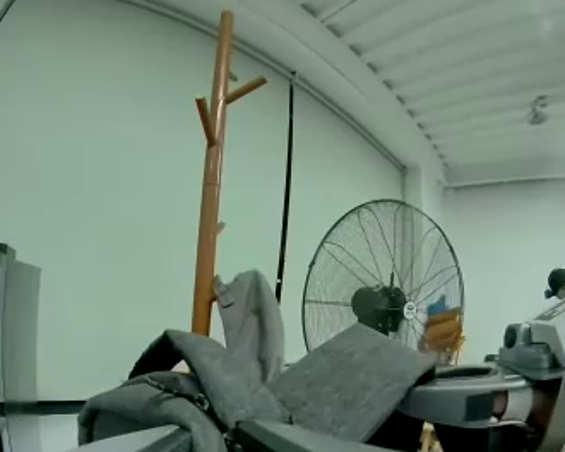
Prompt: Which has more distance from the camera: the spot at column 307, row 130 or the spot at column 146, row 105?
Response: The spot at column 307, row 130.

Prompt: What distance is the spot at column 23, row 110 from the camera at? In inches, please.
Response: Roughly 29.2 inches.

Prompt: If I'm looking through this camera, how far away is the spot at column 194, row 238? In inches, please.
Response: Roughly 46.5 inches.

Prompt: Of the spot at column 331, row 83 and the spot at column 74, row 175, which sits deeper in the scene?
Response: The spot at column 331, row 83.

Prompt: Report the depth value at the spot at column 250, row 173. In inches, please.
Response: Roughly 59.1 inches.

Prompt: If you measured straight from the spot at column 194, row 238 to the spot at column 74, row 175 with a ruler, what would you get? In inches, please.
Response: Roughly 23.8 inches.

